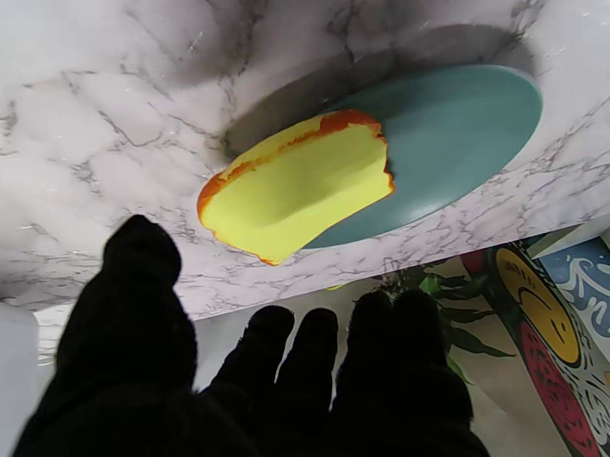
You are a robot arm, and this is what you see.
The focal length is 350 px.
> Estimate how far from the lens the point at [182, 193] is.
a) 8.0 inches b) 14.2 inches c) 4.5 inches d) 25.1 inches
a)
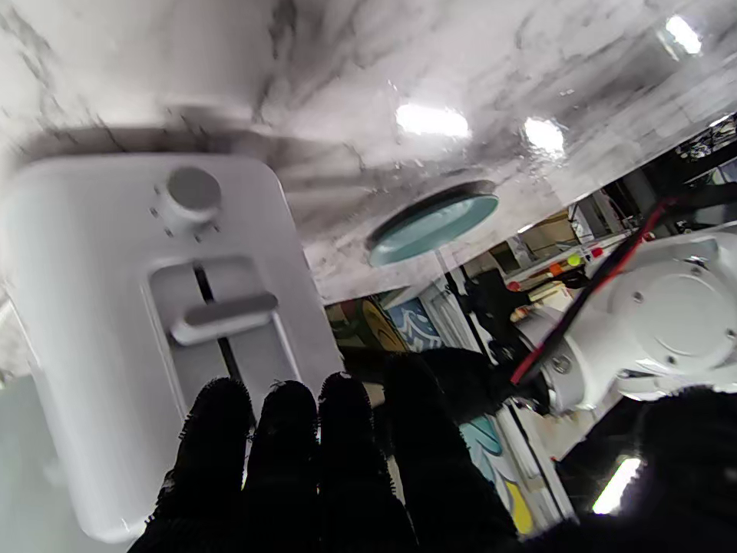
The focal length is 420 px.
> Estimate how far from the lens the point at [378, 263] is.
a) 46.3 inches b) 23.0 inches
b)
